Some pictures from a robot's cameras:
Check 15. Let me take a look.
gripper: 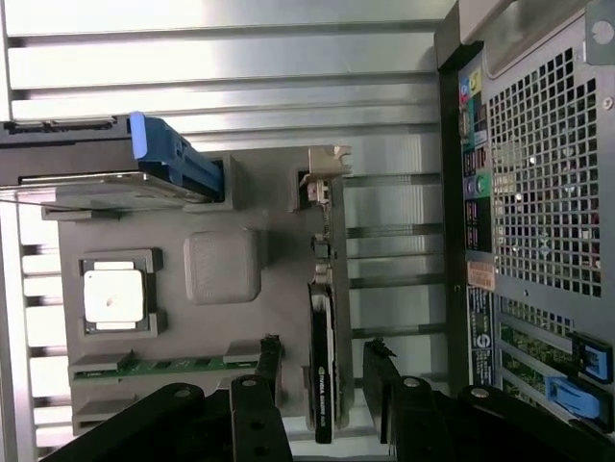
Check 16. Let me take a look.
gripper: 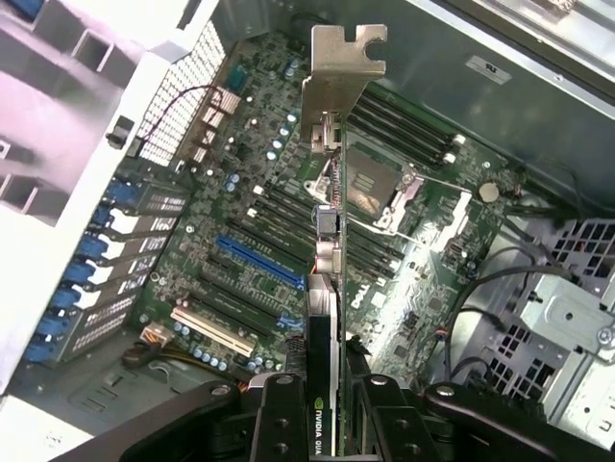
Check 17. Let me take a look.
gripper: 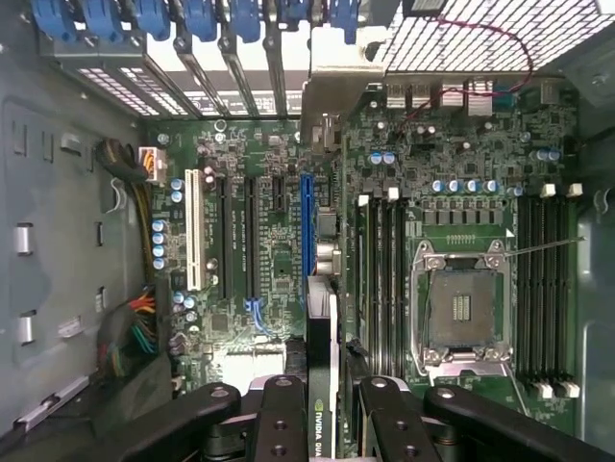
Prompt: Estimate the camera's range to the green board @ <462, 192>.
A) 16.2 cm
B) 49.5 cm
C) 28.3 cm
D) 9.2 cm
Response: C

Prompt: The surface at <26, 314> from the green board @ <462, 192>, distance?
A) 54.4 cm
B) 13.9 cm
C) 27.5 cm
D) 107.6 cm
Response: C

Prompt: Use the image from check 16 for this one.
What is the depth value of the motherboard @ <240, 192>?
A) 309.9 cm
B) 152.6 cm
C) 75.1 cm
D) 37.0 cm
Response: D

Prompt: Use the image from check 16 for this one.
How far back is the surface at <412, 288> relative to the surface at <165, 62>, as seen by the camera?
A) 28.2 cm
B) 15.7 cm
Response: B

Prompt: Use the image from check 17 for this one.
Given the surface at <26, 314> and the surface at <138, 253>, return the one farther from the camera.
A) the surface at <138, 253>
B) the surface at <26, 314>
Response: A

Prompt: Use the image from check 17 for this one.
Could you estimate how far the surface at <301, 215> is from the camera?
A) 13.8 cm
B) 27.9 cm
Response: B

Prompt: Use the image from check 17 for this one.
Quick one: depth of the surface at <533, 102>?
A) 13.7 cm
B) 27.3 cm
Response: B

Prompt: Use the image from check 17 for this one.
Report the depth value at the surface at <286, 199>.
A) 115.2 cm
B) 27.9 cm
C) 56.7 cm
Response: B

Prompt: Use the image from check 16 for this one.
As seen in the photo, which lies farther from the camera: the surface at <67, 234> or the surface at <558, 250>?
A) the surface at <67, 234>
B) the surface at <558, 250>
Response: B

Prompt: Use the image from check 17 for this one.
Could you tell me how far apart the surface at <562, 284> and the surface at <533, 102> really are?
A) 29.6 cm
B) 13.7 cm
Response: B

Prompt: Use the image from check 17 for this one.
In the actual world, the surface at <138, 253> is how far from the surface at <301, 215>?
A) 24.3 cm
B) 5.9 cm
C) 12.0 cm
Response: C

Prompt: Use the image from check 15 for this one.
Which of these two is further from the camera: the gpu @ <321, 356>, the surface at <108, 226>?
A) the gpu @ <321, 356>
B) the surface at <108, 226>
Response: B

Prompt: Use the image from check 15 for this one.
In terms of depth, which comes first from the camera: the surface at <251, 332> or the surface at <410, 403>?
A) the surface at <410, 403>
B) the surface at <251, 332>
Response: A

